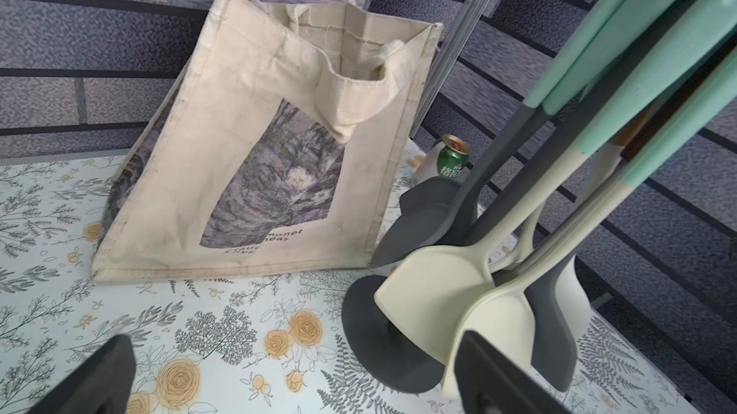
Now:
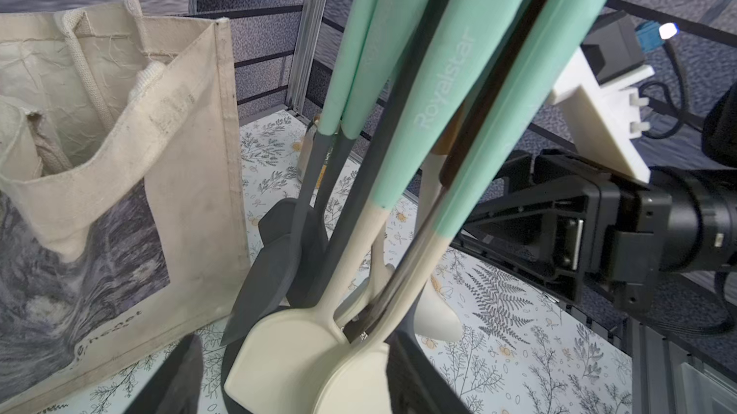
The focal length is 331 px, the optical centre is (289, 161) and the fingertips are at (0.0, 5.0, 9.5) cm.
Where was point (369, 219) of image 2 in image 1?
[564, 164]
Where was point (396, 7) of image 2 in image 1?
[636, 14]
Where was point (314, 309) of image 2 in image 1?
[470, 248]
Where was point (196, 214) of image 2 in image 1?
[360, 170]
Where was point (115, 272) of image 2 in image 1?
[309, 187]
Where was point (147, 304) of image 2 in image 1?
[307, 227]
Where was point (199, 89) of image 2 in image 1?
[413, 69]
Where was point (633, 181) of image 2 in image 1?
out of view
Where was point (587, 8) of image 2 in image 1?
out of view
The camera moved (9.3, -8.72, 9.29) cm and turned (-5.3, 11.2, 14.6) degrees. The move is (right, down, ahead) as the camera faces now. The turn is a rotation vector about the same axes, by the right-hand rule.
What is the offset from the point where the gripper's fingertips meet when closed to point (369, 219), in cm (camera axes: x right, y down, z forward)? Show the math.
Match in image 1: (564, 164)
Lens distortion: small
With the camera's turn undone = (564, 164) rotated by (5.3, -11.2, -14.6) degrees = (461, 81)
Disparity in y = 81 − 219 = -138 px
Pixels from centre = 81 − 161 = -80 px
Depth = (focal length × move down − pixels from centre × move ahead) / disparity = (331 × (-8.72) − (-80) × 9.29) / (-138) = (-2886.32 − (-743.2)) / (-138) = -2143.12 / (-138) = 15.5 cm
Right of the camera = (x − centre x) × depth / focal length = (369 − 289) × 15.5 / 331 = 3.7 cm
Down from the camera = (y − centre y) × depth / focal length = (219 − 161) × 15.5 / 331 = 2.7 cm
From the fingertips = (right, down, depth) − fingertips = (3.7, 2.7, 15.5) − (0.0, 5.0, 9.5) = (3.7, -2.3, 6.0) cm
Would closing now pinch that exact spot? no
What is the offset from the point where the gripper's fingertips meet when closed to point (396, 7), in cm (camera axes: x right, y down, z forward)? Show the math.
Match in image 1: (636, 14)
Lens distortion: small
With the camera's turn undone = (636, 14) rotated by (5.3, -11.2, -14.6) degrees = (492, -66)
Disparity in x = 492 − 396 = 96 px
Pixels from centre = 492 − 289 = 203 px
Depth = (focal length × move right − pixels from centre × move ahead) / disparity = (331 × 9.3 − 203 × 9.29) / 96 = (3078.3 − 1885.87) / 96 = 1192.43 / 96 = 12.4 cm
Right of the camera ≈ 4.0 cm
Down from the camera ≈ -5.4 cm
From the fingertips = (right, down, depth) − fingertips = (4.0, -5.4, 12.4) − (0.0, 5.0, 9.5) = (4.0, -10.4, 2.9) cm
Would closing now pinch that exact spot? no
